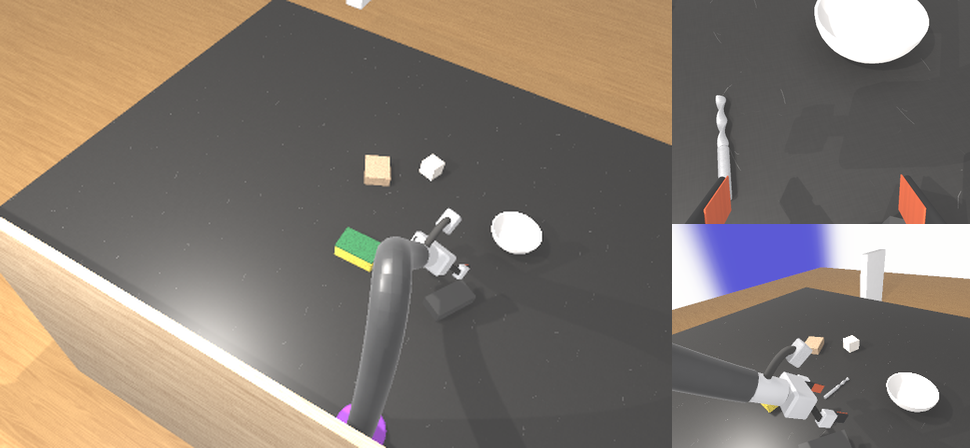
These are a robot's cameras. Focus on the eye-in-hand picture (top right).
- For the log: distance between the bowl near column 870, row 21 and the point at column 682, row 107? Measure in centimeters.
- 21.9 cm or so.
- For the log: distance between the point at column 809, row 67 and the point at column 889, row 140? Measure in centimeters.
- 10.7 cm or so.
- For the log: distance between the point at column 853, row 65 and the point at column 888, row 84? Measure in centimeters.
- 4.1 cm or so.
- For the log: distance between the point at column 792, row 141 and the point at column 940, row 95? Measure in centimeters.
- 14.7 cm or so.
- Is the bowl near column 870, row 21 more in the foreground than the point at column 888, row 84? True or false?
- false
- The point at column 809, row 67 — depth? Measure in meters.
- Around 0.270 m.
